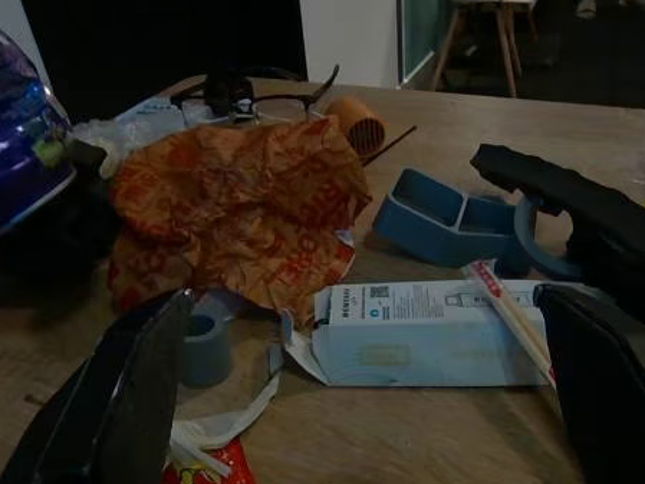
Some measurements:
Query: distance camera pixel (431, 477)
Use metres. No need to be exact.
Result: 0.23 m
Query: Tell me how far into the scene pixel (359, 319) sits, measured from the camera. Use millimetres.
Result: 264 mm
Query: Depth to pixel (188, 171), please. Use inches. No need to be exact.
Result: 12 in
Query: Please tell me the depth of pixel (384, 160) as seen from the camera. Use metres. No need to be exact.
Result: 0.46 m
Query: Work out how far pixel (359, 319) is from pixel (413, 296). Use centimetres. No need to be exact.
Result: 3 cm
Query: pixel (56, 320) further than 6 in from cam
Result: yes
